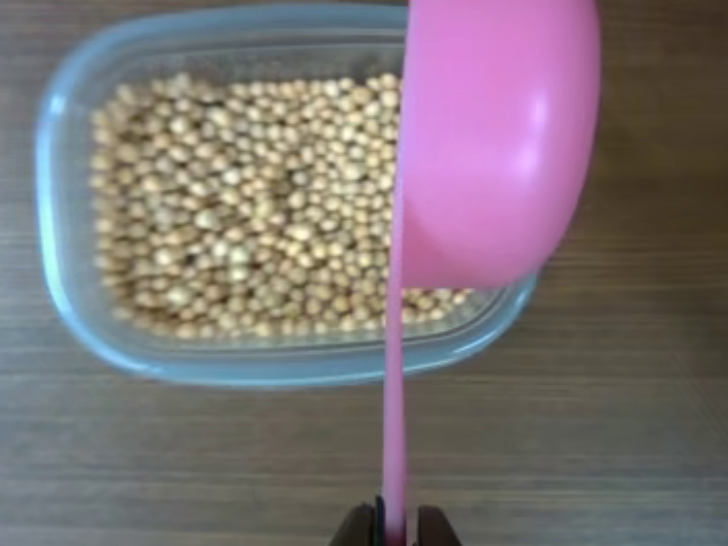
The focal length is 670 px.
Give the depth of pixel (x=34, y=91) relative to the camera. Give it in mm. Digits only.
287

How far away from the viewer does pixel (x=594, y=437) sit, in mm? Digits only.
286

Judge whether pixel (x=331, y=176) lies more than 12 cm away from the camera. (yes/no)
yes

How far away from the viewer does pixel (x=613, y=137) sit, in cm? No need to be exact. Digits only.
29

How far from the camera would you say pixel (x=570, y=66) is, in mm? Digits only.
106

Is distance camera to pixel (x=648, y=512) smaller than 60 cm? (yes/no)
yes

